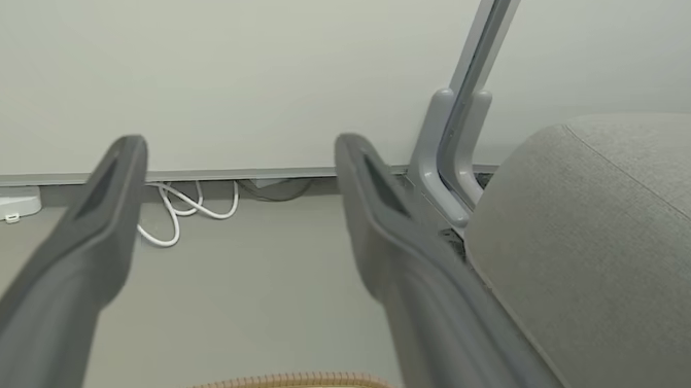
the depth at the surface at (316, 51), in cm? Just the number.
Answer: 75.7
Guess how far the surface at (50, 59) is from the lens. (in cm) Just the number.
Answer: 60.7
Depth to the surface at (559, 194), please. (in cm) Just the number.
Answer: 60.6
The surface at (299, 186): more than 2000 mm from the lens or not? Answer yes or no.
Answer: no
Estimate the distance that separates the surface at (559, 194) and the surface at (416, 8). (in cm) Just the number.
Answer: 35.1
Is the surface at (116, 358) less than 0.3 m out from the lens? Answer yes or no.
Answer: no
